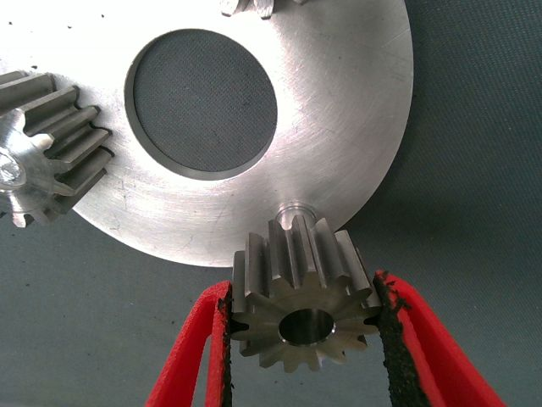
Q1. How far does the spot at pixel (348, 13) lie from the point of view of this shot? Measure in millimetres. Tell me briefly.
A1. 94 mm or so.

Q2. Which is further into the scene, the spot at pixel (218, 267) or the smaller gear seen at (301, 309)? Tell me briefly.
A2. I think the spot at pixel (218, 267).

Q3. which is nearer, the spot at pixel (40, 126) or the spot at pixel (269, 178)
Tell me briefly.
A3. It's the spot at pixel (40, 126).

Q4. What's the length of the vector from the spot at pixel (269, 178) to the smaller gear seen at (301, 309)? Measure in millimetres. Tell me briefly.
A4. I'd say 50 mm.

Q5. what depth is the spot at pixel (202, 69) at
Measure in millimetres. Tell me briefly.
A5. It's about 107 mm away.

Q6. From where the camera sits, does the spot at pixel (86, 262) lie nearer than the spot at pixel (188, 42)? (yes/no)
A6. no

